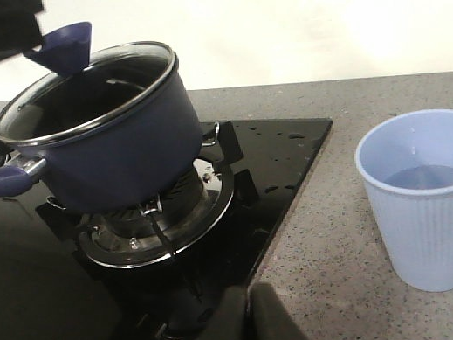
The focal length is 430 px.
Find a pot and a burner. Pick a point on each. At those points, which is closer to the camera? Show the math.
Pot: pixel (109, 133), depth ≈ 33.6 cm
Burner: pixel (147, 233), depth ≈ 41.9 cm
Depths: 33.6 < 41.9
Closer to the camera: pot
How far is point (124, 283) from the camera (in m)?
0.40
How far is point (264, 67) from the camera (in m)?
0.61
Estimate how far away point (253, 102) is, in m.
0.59
